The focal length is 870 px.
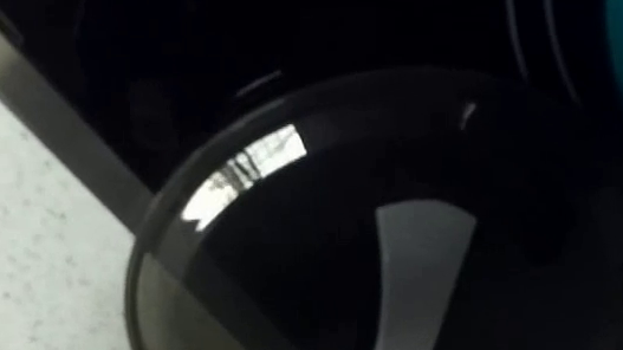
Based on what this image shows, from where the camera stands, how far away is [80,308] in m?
0.189

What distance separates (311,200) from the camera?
16.3 centimetres

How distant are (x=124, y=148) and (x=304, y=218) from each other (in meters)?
0.037

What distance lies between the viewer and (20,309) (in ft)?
0.616

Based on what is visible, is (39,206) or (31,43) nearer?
(31,43)

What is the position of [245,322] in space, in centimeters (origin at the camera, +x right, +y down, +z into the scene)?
(-1.4, 3.1, 18.1)

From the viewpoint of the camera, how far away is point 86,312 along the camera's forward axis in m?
0.190

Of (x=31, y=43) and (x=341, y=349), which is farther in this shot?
(x=341, y=349)

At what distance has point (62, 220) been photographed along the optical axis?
0.176 meters

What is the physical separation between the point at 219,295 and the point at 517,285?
0.061 metres

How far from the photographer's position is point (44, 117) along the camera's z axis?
0.160 m

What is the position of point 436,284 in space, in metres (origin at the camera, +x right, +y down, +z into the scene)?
(0.025, 0.022, 0.175)

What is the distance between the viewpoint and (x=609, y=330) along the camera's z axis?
0.631 feet

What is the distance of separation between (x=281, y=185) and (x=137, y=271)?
0.121 feet

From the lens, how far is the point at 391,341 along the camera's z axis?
182 millimetres

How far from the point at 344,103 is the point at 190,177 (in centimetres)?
3.2

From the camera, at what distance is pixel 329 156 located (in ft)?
0.519

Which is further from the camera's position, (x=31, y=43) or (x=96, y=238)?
(x=96, y=238)

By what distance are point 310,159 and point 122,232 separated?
1.85 inches

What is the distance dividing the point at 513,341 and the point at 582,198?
3.6 centimetres

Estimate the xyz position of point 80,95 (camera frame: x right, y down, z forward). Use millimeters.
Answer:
(-42, -14, 158)
